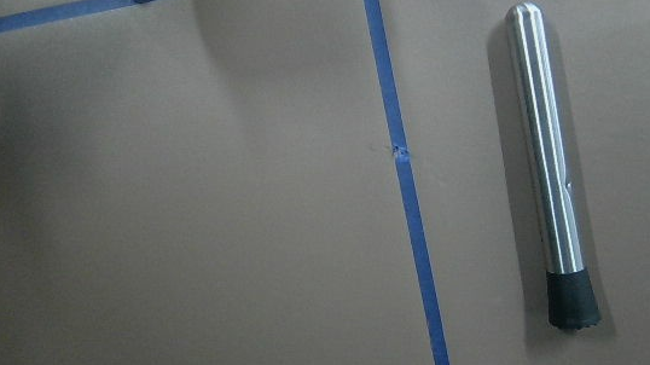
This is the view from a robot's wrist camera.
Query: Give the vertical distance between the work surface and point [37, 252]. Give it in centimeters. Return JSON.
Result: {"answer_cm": 0.0}
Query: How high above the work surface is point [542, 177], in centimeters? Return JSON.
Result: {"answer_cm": 1.7}
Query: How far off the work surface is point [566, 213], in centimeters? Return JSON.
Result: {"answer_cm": 2.1}
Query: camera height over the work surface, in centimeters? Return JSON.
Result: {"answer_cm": 37.3}
